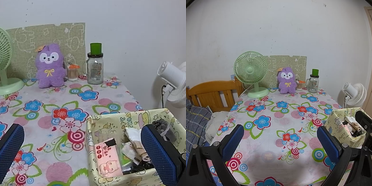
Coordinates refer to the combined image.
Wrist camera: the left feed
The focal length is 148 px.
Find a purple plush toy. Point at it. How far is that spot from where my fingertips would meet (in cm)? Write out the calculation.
Where the fingertips would meet: pixel (83, 124), depth ~ 12.9 cm
Purple plush toy: pixel (50, 66), depth ~ 66.8 cm
Forward = object depth - fingertip depth = 66.8 - 12.9 = 53.9 cm
Right of the fingertips ~ -14.8 cm
Down from the fingertips ~ -12.1 cm
Distance = sqrt(forward**2 + right**2 + down**2) = sqrt(53.9**2 + (-14.8)**2 + (-12.1)**2) = 57.2 cm
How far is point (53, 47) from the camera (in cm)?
72.0
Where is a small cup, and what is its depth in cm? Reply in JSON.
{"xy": [73, 73], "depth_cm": 73.6}
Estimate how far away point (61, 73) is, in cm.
68.9
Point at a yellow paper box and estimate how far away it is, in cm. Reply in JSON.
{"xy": [133, 184], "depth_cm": 17.5}
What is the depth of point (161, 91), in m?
0.930
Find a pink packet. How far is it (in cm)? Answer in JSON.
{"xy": [107, 159], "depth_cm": 24.1}
